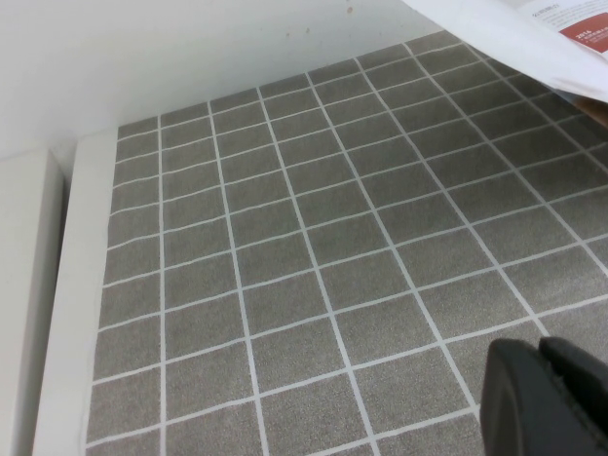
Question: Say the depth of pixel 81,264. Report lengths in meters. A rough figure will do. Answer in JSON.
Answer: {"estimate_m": 0.45}

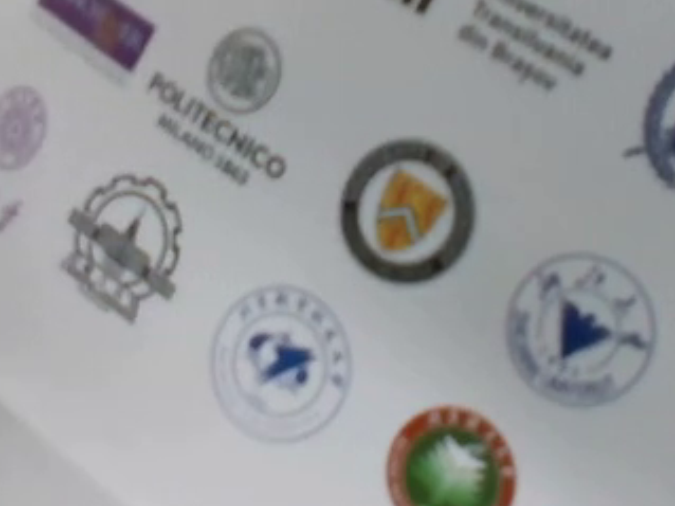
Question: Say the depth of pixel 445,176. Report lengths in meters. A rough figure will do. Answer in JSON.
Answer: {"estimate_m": 0.15}

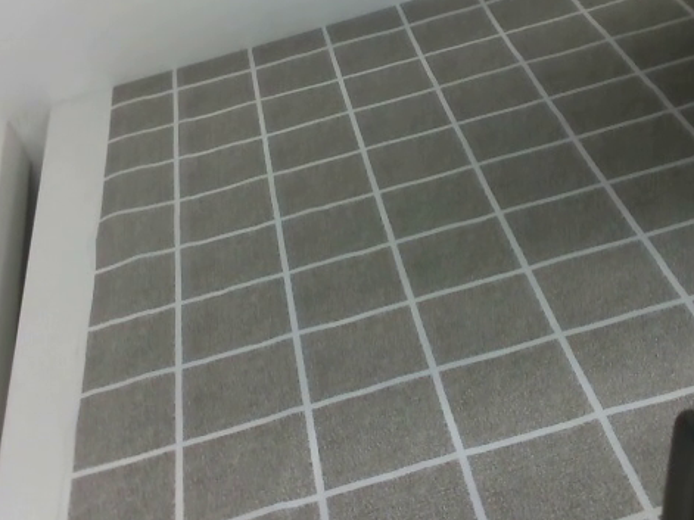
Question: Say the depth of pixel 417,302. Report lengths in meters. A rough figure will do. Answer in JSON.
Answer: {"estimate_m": 0.38}

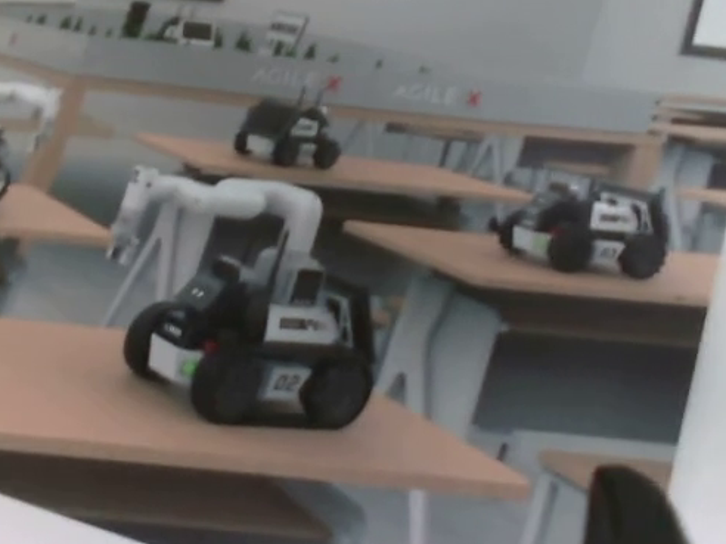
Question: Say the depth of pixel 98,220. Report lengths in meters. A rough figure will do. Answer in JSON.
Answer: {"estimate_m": 0.23}

